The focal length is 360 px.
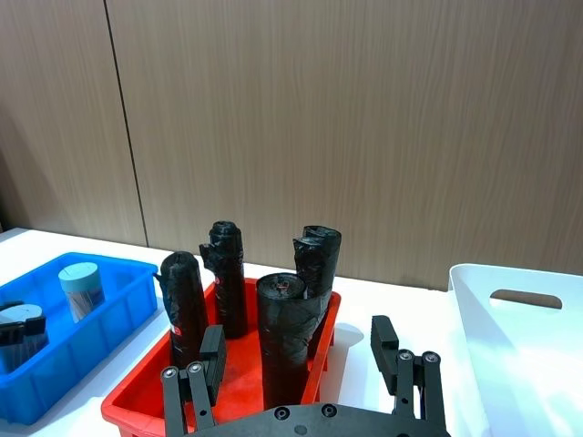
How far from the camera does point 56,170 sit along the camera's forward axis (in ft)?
2.516

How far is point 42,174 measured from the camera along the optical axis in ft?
2.569

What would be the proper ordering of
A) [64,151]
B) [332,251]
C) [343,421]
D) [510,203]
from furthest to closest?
1. [64,151]
2. [510,203]
3. [332,251]
4. [343,421]

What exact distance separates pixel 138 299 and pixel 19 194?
0.548 meters

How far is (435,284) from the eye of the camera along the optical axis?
0.598 meters

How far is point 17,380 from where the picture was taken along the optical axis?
341mm

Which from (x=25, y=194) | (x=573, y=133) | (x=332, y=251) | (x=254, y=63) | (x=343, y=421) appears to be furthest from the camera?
(x=25, y=194)

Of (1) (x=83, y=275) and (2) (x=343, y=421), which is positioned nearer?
(2) (x=343, y=421)

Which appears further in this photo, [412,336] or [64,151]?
[64,151]

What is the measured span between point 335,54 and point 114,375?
52.0 cm

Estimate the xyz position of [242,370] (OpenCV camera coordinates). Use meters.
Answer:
(-0.058, 0.185, 0.438)

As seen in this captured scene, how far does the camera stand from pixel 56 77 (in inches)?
26.76

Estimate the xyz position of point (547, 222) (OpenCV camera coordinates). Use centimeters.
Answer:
(36.9, 0.5, 50.8)

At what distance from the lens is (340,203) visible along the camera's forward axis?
599 mm

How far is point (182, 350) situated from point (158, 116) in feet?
1.453

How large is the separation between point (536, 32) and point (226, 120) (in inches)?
17.68

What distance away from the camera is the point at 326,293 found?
428mm

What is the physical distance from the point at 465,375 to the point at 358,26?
44.8 cm

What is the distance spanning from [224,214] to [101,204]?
29.4 cm

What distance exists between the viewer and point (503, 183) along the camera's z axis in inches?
20.02

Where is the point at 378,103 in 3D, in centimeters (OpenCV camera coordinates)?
(13.0, -16.9, 52.4)

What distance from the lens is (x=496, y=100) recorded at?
475 millimetres

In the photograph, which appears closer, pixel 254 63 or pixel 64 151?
pixel 254 63
